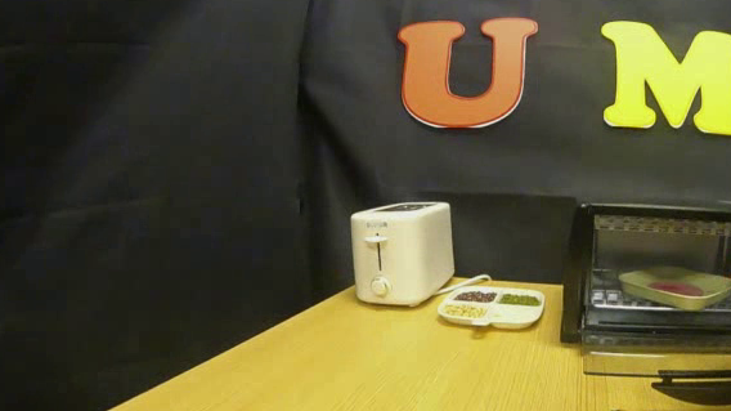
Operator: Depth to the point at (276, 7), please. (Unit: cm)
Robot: The point at (276, 7) sits about 82.3 centimetres away.
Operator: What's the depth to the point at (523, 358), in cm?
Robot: 41.1 centimetres from the camera.
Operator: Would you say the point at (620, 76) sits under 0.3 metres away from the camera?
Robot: no
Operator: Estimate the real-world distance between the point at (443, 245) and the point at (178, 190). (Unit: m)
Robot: They're about 0.509 metres apart.
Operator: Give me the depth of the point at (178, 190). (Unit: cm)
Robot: That's 71.9 centimetres.
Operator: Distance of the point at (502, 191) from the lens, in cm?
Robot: Approximately 78.7 centimetres.
